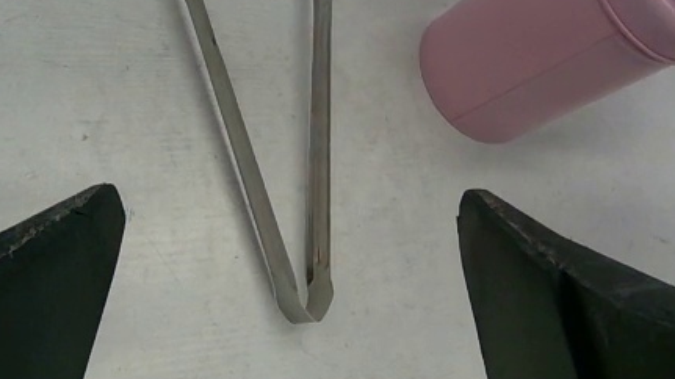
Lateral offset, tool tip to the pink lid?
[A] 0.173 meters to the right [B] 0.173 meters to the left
[A]
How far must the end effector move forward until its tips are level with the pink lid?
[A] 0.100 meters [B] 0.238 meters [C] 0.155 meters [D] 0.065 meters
[C]
